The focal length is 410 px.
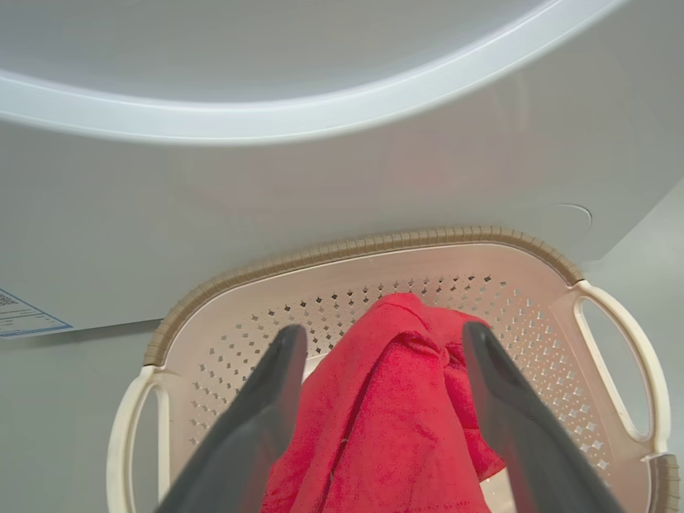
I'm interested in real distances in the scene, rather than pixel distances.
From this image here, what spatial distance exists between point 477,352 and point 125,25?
7.41 inches

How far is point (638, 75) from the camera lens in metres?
0.20

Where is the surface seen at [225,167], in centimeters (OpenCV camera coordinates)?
(-6.2, -4.6, 22.4)

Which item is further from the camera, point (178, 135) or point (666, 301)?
point (666, 301)

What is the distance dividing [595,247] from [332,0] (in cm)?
33.3

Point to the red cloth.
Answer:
[387, 454]

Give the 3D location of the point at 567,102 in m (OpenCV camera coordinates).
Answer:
(0.121, -0.083, 0.211)

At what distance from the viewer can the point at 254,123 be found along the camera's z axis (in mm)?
212

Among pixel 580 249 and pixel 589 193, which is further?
pixel 580 249

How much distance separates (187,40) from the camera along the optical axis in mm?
185

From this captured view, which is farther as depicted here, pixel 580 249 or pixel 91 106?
pixel 580 249

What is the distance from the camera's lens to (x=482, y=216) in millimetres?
296

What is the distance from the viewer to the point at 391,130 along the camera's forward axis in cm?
21.4

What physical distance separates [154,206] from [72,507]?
271mm

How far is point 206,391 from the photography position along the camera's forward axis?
0.912 ft

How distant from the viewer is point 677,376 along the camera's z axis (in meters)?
0.35

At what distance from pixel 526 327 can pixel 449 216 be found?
0.11m

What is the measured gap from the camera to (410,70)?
0.20 meters
